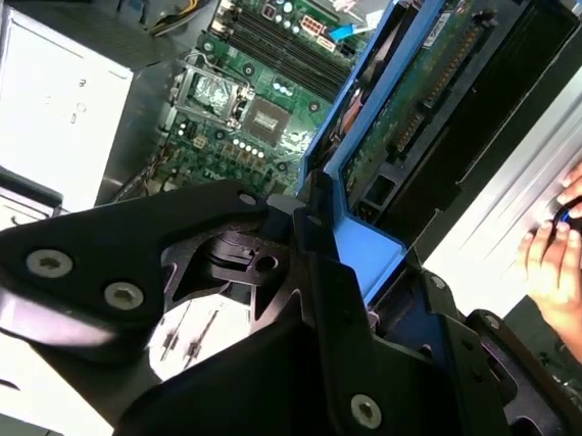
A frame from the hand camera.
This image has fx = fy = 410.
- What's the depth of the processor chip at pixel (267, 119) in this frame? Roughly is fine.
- Maybe 0.43 meters.
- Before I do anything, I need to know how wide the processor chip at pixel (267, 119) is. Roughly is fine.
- 0.04 meters or so.
